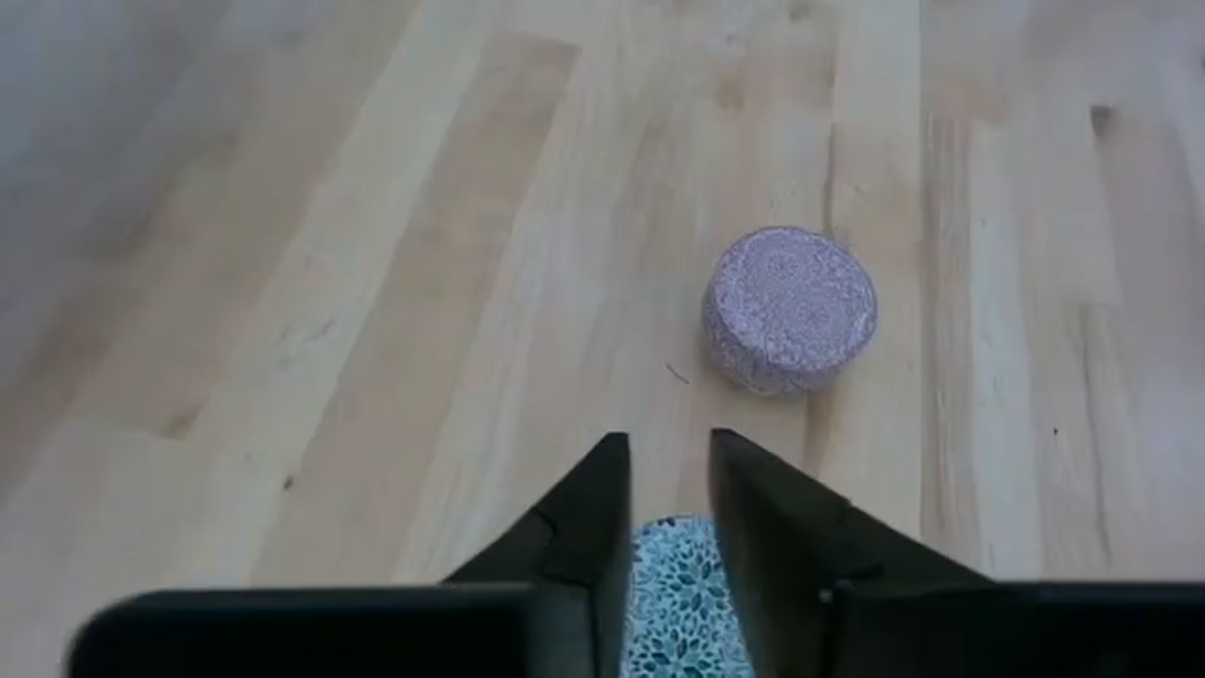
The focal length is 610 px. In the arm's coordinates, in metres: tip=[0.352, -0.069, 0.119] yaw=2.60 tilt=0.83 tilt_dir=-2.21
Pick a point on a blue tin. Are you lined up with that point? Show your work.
Blue tin: at (678, 613)
Going straight down, the gripper lands at: (601, 556)
Gap right in the picture ≈ 0.020 m
Gap up in the picture ≈ -0.021 m
Picture right, in the arm's axes = (cos(yaw), sin(yaw)) = (cos(2.60), sin(2.60)) = (-0.857, 0.516)
Picture up, in the arm's axes = (-sin(yaw), cos(yaw)) = (-0.516, -0.857)
Move = gap right · picture right + gap up · picture up = 0.020 · (-0.857, 0.516) + (-0.021) · (-0.516, -0.857) = (-0.006, 0.028) m
Goal = tip + move = (0.352, -0.069) + (-0.006, 0.028) = (0.346, -0.041) m
Distance to move = √((-0.006)² + 0.028²) = 0.029 m
Lined up (within 0.02 m)? 0.029 ≥ 0.02, so no
